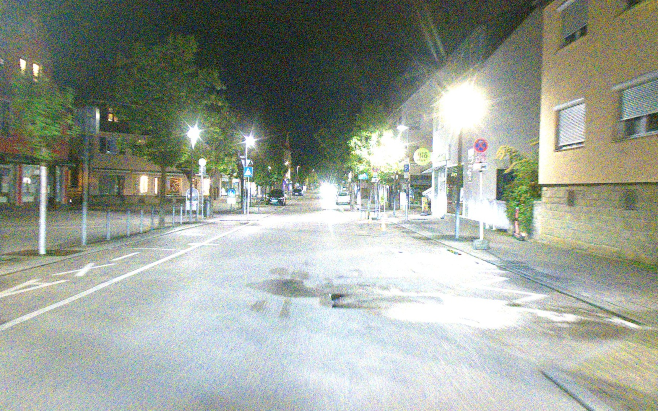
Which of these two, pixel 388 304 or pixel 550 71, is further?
pixel 550 71

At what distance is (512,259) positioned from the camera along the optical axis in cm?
1464

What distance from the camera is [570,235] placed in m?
18.1

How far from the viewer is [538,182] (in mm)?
21531

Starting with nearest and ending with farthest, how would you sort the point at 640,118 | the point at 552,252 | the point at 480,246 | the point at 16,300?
the point at 16,300, the point at 640,118, the point at 552,252, the point at 480,246

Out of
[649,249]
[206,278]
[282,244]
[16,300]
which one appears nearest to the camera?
[16,300]

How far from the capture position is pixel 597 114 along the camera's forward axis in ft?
53.3

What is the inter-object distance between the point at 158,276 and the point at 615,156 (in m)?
11.2

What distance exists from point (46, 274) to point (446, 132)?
28.3 m

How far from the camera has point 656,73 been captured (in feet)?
43.5

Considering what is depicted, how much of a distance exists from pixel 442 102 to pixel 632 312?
30888 millimetres

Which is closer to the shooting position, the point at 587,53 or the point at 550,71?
the point at 587,53

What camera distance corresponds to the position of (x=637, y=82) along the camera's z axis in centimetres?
1414

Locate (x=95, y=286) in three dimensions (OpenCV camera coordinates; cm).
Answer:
(-384, 128, 1024)

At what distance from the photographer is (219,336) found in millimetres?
6865

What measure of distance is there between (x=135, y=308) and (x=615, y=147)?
12.2 meters

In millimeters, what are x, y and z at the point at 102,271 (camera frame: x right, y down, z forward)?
(-4453, 1228, 12198)

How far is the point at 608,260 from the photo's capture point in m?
14.3

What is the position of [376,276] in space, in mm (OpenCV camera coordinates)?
(921, 1326, 12108)

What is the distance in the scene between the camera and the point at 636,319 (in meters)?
7.82

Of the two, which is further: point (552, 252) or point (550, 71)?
point (550, 71)

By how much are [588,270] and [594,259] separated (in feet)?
7.46

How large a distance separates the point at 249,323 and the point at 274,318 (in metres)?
0.39
